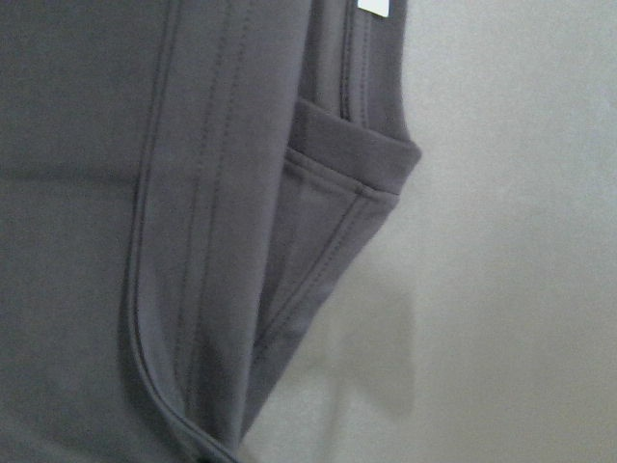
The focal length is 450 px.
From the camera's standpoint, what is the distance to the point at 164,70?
0.453 ft

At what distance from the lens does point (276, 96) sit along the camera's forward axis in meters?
0.147

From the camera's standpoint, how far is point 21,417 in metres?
0.134

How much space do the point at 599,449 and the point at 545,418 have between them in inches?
1.46

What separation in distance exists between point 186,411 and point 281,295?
0.160ft

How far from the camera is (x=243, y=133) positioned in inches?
5.73

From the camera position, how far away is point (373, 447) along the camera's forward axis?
168 mm

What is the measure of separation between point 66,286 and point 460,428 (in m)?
0.155

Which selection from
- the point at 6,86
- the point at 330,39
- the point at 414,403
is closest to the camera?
the point at 6,86

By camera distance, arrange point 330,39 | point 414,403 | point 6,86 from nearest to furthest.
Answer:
point 6,86 < point 330,39 < point 414,403

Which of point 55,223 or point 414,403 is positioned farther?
point 414,403

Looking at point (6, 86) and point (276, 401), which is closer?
point (6, 86)

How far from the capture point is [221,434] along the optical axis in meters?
0.149

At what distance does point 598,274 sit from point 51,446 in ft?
0.719

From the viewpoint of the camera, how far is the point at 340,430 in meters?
0.164

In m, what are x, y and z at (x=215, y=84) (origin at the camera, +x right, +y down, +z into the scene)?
(-0.030, -0.047, 0.142)

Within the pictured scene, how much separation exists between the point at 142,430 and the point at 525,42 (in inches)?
7.87

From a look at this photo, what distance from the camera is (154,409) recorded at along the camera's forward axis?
0.143 metres

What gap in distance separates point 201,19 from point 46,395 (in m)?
0.125

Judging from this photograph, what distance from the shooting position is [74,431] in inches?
5.43

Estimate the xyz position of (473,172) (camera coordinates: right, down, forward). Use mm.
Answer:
(64, -23, 174)

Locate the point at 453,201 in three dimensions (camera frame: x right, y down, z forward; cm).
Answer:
(5.5, -1.1, 17.2)

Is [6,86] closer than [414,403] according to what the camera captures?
Yes
